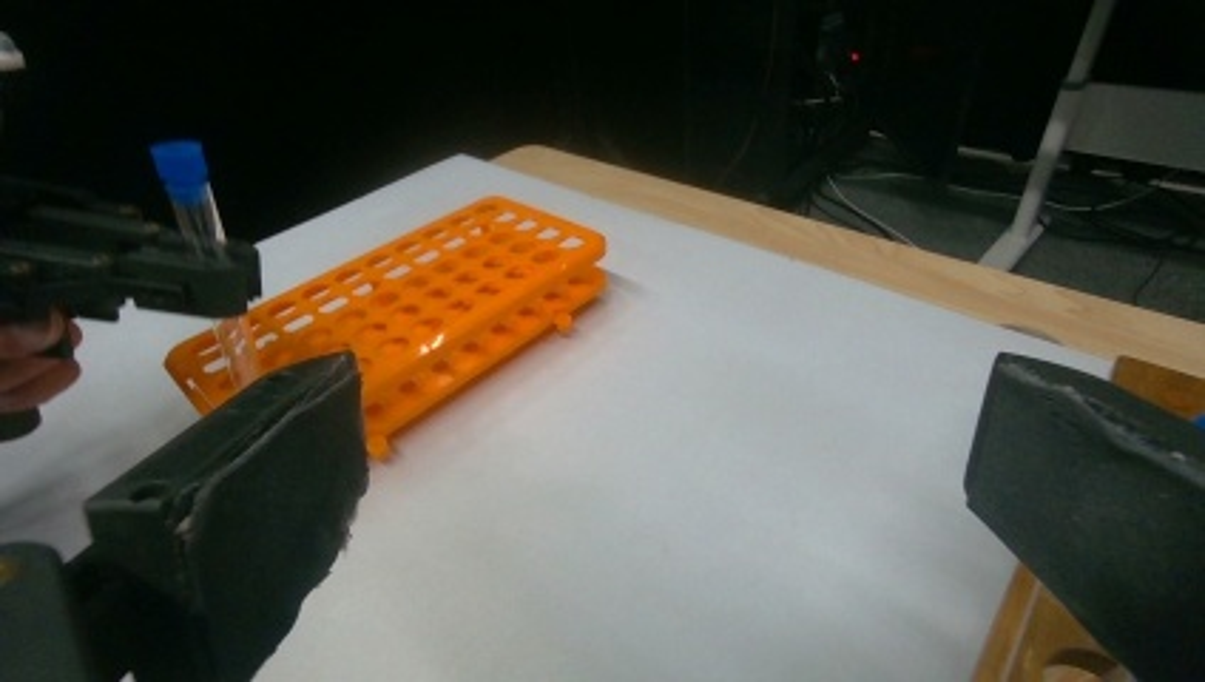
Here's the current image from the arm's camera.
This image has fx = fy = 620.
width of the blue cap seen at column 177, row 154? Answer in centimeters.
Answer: 1.6 centimeters
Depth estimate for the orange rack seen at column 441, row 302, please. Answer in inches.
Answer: 14.1 inches
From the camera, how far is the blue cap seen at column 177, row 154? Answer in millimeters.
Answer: 225 millimeters
